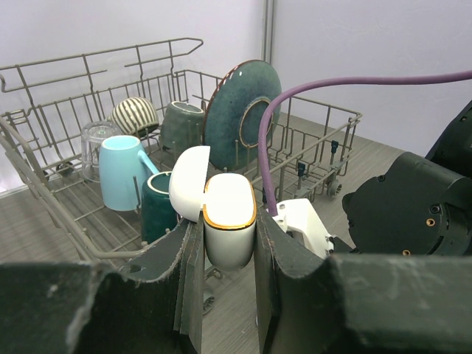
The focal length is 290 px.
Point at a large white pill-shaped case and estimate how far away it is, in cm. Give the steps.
Location: (226, 200)
Endpoints: (183, 153), (251, 253)
Size in the image = sqrt((251 - 183)^2 + (253 - 153)^2) = 121 px
Physical size: about 5.5 cm
Distance = focal length * physical size / size in the image = 290 * 5.5 / 121 = 13.2 cm
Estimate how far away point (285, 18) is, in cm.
87.2
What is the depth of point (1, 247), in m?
0.453
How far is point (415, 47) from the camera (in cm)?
66.0
